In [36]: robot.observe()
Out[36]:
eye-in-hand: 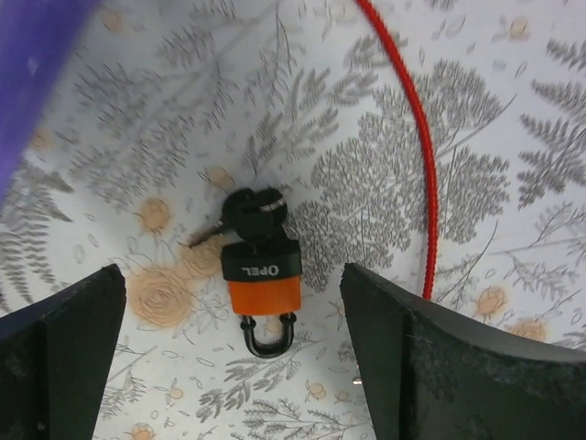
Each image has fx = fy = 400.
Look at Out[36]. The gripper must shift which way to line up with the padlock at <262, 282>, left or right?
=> right
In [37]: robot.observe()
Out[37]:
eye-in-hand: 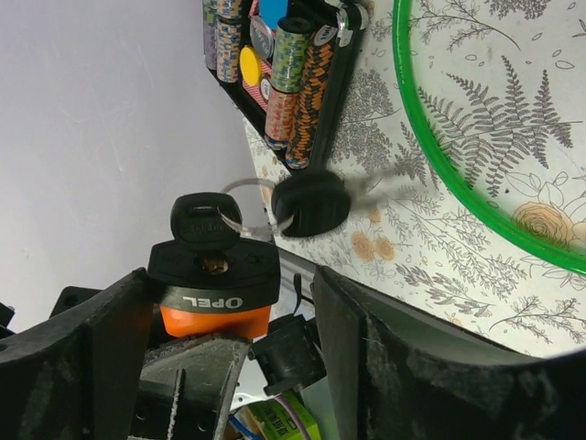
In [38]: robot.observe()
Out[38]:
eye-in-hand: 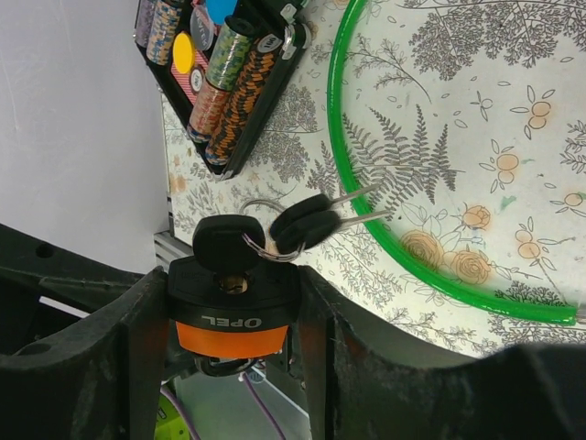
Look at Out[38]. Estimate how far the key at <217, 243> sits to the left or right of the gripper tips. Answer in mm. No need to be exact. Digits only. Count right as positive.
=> -5
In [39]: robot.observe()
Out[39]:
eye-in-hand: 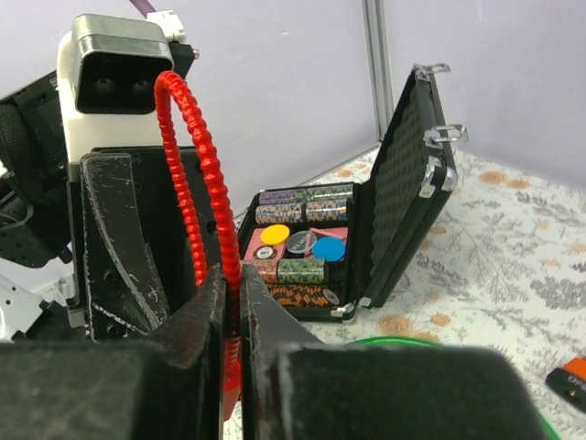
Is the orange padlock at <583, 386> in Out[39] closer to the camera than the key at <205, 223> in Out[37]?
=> no
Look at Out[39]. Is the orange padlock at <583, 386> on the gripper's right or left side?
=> right
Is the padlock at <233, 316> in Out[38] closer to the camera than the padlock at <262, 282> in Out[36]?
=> yes
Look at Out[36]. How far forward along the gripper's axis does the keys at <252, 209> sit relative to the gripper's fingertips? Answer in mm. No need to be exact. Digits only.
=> 64
